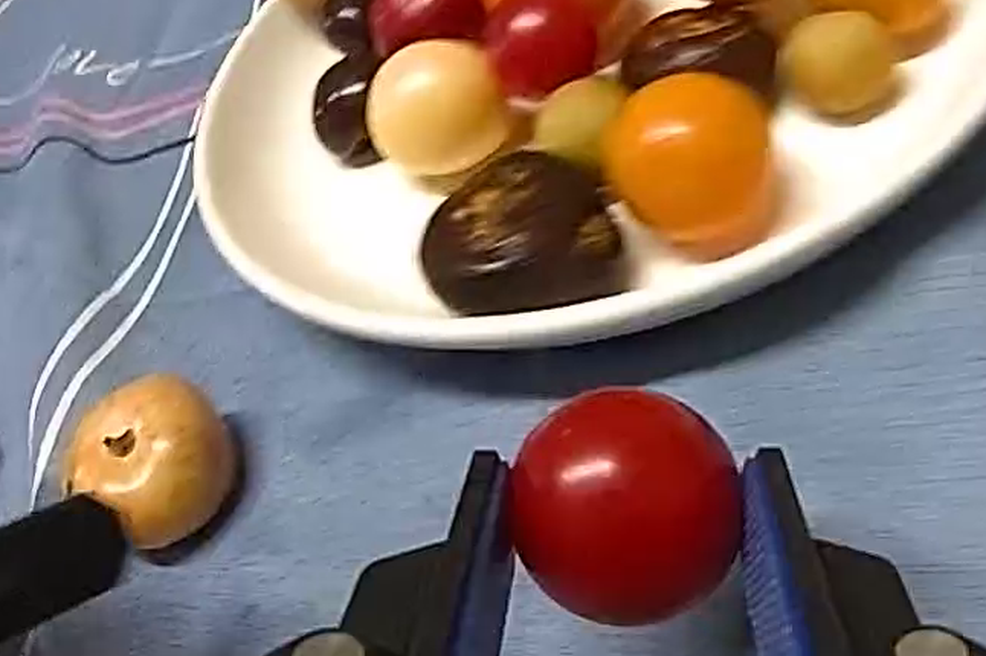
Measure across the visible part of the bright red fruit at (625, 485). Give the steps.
Actual size ~ 3.2 cm
Endpoints: (625, 389), (625, 627)
Size in the image = 627 - 389 = 238 px
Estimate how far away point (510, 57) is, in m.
0.24
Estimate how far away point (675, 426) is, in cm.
11.9
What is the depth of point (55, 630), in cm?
19.4
